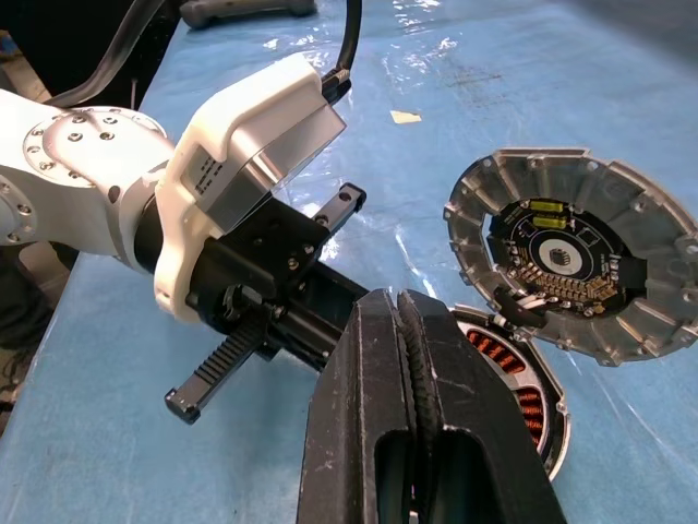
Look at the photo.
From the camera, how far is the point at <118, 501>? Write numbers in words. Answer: Twenty centimetres
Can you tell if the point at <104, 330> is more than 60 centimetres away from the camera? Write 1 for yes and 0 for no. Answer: 0
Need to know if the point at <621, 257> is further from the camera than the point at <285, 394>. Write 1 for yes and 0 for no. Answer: 0
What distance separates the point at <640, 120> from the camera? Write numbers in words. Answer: Thirty-three centimetres
